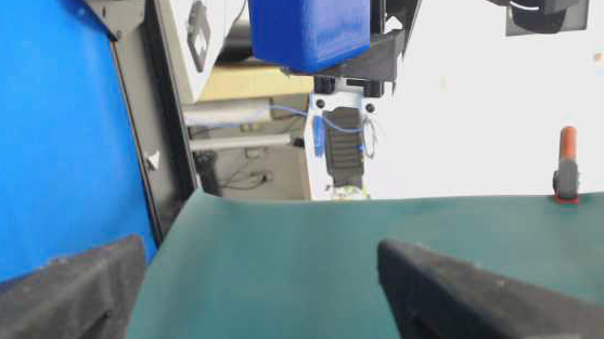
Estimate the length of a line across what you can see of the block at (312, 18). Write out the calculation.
Real size ≈ 5.3 cm
Edges: (250, 23), (368, 15)
Size in the image = √((368 − 250)² + (23 − 15)²) = 118 px
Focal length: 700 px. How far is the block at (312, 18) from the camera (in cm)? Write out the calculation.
Depth = focal length × real size ÷ size in the image = 700 × 5.3 ÷ 118 = 31.4 cm
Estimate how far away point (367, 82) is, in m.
0.39
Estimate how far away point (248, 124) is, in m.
3.26
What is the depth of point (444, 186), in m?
3.17
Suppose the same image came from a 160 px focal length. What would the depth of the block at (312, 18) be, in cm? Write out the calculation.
Depth = focal length × real size ÷ size in the image = 160 × 5.3 ÷ 118 = 7.2 cm
